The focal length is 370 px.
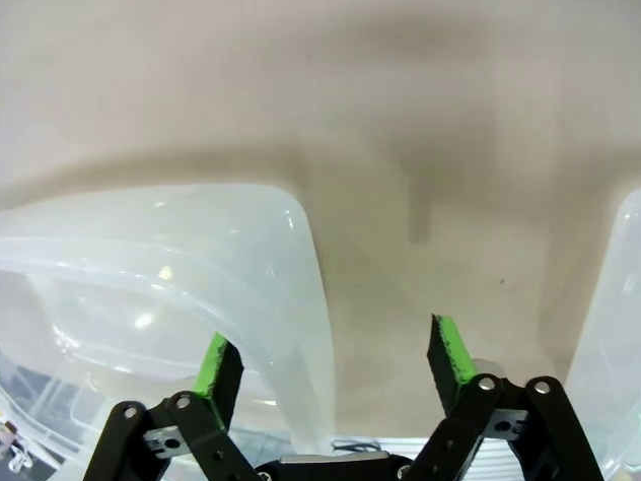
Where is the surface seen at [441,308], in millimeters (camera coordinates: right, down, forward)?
(64, 36, 186)

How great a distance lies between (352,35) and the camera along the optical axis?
12.9 cm

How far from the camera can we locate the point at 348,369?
0.22 m

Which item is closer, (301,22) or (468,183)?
(301,22)

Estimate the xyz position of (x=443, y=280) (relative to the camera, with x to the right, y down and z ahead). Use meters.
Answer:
(0.061, 0.020, 0.177)

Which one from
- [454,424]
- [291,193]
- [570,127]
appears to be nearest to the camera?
[454,424]

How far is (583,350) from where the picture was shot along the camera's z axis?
18.1 centimetres

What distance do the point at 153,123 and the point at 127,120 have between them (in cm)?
1.7

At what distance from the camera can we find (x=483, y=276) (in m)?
0.17

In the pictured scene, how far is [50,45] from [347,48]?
6.64 inches

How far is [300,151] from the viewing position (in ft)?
0.52

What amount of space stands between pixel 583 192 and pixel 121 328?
0.971 ft

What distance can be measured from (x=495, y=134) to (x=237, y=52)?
112 mm

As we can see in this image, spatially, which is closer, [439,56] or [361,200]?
[439,56]

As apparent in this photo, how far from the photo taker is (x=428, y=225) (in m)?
0.16

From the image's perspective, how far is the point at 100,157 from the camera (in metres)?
0.18

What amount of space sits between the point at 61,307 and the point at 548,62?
364 mm

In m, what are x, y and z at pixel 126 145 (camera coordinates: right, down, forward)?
(-0.103, -0.051, 0.173)

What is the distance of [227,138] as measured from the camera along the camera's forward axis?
0.528 feet

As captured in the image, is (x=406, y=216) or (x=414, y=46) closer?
(x=414, y=46)

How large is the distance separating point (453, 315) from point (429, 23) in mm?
143

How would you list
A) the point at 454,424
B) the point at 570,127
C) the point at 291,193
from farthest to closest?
the point at 291,193, the point at 570,127, the point at 454,424

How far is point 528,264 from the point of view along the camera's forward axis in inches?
6.39
